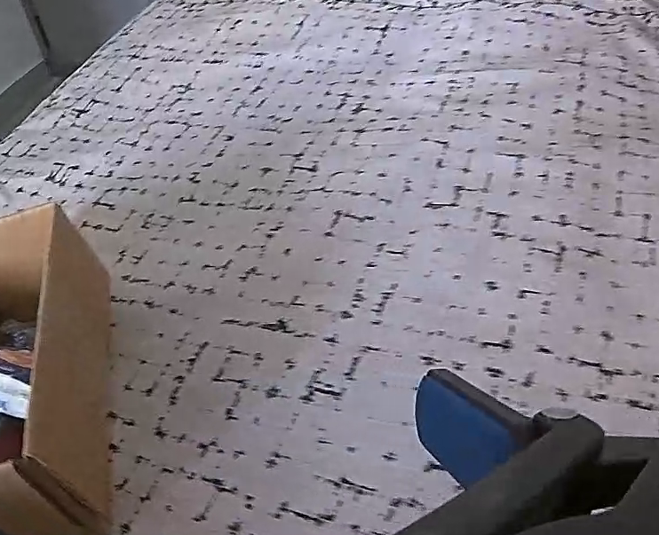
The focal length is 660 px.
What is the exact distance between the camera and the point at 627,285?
0.397 metres

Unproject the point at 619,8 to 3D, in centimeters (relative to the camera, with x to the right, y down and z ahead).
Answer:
(32.8, -26.8, 63.5)

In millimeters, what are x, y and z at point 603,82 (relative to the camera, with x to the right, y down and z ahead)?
(250, -156, 541)

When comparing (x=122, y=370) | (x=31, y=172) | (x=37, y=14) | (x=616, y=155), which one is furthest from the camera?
(x=37, y=14)

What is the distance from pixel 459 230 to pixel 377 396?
0.457ft

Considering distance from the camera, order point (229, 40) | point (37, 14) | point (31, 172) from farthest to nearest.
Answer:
point (37, 14) > point (229, 40) > point (31, 172)

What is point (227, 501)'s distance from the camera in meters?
0.332

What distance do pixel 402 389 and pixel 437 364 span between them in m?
0.025

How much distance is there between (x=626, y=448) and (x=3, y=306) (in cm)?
44.8

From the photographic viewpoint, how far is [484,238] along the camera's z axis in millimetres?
437

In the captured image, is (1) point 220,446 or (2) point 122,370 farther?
(2) point 122,370

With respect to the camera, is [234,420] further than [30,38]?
No

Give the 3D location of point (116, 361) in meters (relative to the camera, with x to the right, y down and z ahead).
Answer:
(-0.139, 0.064, 0.422)

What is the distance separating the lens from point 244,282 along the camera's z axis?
17.69 inches

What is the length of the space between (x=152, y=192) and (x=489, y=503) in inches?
20.17

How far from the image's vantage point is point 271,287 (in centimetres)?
44.4

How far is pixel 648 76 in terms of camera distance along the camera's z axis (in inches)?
21.63

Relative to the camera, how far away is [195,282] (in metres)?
0.460

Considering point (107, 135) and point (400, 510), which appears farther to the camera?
point (107, 135)

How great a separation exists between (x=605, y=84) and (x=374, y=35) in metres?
0.259

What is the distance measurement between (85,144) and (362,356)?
39.4cm

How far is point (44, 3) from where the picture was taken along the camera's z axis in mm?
1665

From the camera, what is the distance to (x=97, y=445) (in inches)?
13.34
